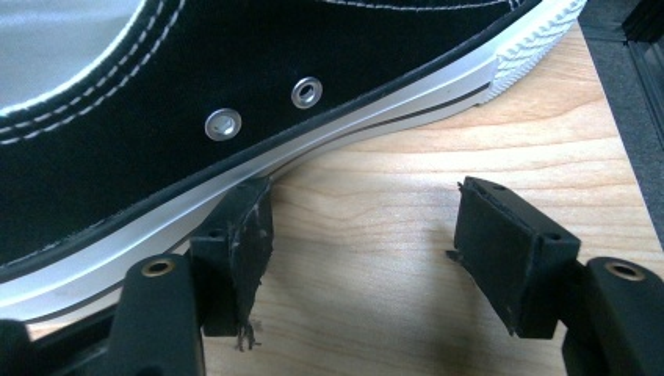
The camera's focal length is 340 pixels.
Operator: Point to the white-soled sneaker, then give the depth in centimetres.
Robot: (237, 94), 8.4 cm
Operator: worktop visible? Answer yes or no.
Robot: yes
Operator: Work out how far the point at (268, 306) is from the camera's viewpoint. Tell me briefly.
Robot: Looks like 10.6 cm.
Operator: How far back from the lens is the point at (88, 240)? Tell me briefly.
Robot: I'd estimate 9.1 cm.
